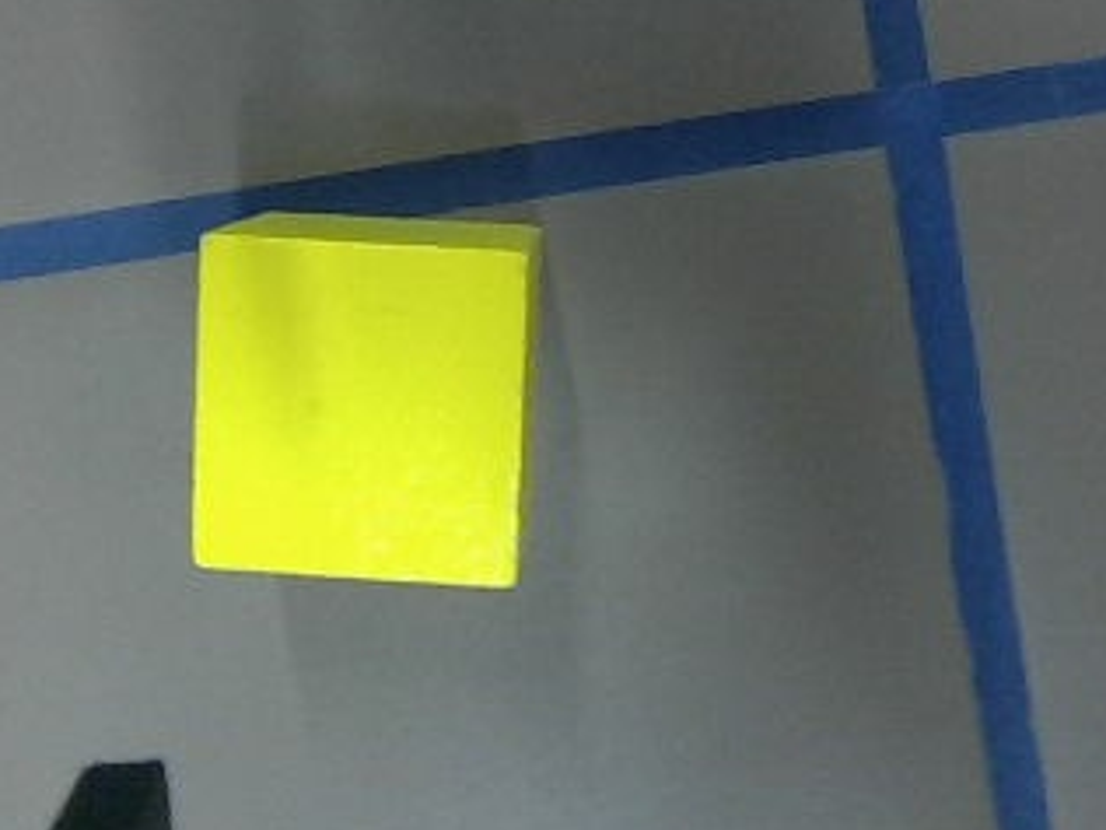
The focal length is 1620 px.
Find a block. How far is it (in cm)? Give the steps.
Pixel: (362, 341)
Edges: (197, 389), (525, 407)
Size in pixels = √((525 - 197)² + (407 - 389)²) = 328 px
Actual size ≈ 5.0 cm
Distance from the camera = focal length × actual size / size in pixels = 1620 × 5.0 / 328 = 24.7 cm
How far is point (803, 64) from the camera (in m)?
0.286
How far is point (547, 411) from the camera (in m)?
0.292
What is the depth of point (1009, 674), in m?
0.290
